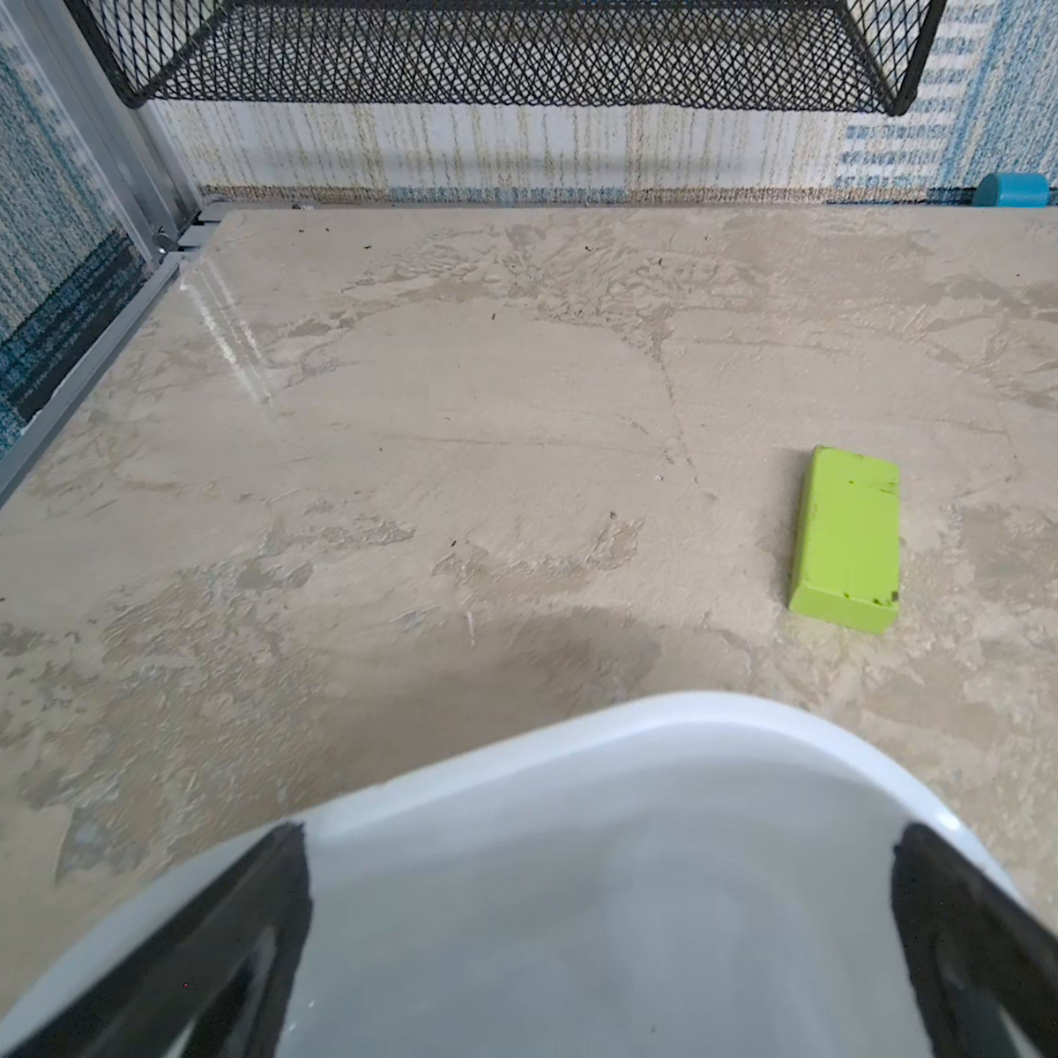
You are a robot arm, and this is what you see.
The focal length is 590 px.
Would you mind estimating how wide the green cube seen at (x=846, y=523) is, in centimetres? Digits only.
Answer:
3.1
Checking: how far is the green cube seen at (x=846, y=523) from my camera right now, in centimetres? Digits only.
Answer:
19.1
